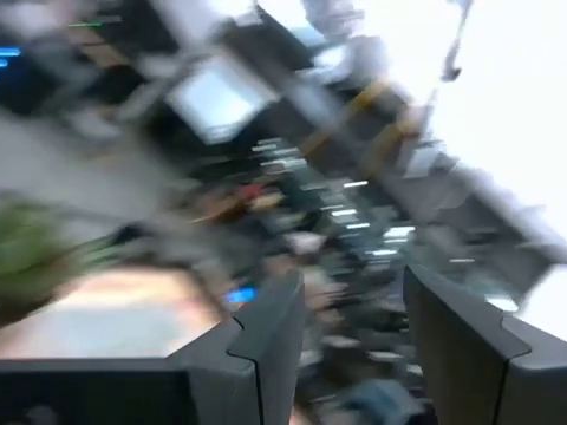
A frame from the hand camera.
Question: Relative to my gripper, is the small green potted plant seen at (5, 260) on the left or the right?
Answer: Left.

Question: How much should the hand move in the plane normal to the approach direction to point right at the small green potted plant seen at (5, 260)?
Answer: 253 millimetres to the left; 77 millimetres down.

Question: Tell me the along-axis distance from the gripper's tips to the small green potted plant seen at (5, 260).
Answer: Approximately 166 millimetres.

